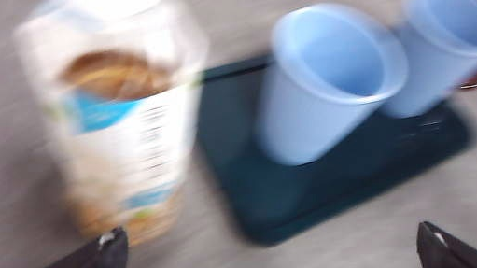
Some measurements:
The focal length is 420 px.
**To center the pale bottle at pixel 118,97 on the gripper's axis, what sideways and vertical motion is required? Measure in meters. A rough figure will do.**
Go 0.06 m left and 0.03 m up.

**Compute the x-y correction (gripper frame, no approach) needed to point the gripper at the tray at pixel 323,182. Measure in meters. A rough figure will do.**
You'd move 0.04 m right and 0.09 m down.

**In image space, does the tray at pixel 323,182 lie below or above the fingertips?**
The tray at pixel 323,182 appears above the fingertips in the image.

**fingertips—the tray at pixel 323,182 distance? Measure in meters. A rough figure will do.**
That's about 0.23 m.

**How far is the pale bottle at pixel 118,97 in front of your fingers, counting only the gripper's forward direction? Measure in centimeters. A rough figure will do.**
Around 4 cm to go.

